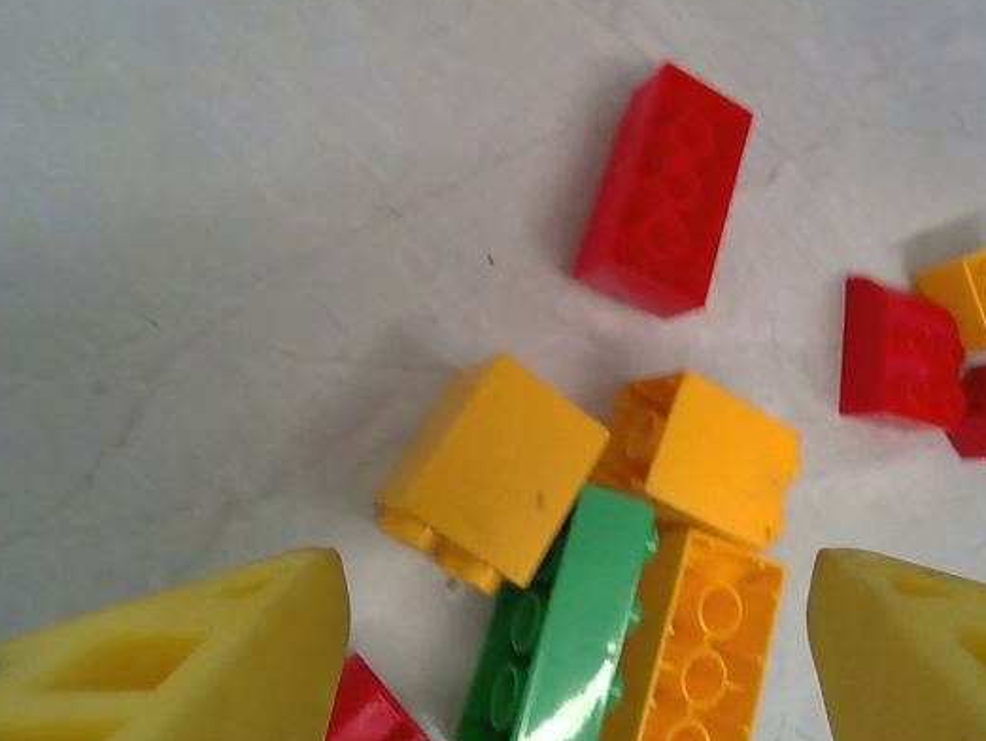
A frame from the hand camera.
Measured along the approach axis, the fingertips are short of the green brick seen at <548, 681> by 3 cm.
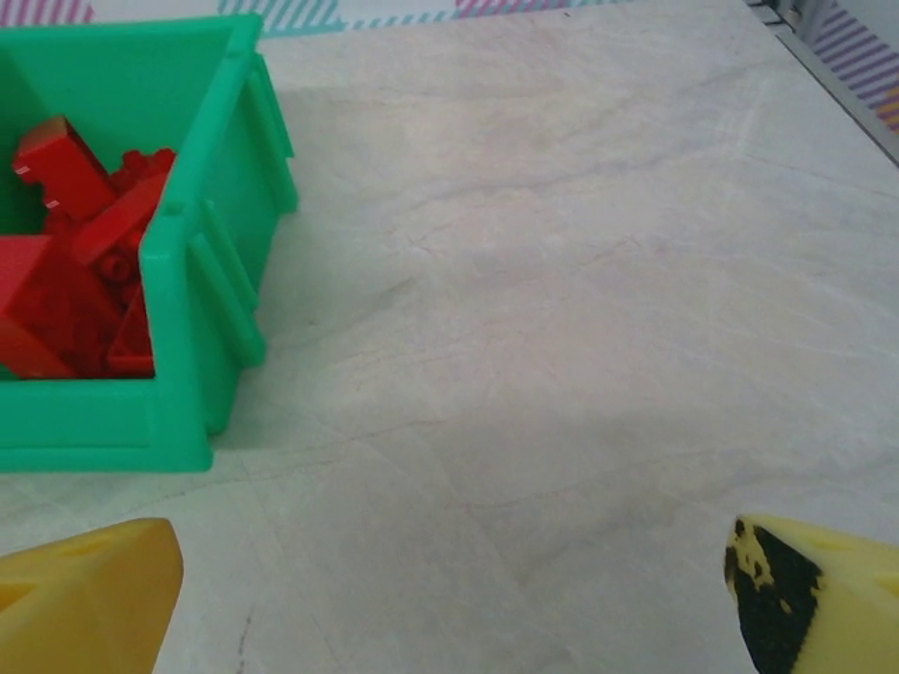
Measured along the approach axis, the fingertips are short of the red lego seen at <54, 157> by 16 cm.
